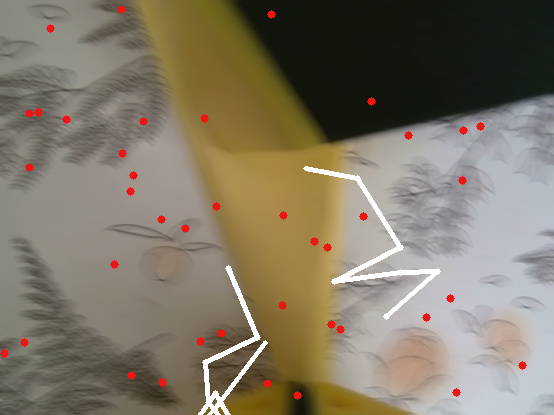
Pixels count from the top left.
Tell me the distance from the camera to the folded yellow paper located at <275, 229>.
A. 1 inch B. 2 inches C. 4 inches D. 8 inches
C. 4 inches

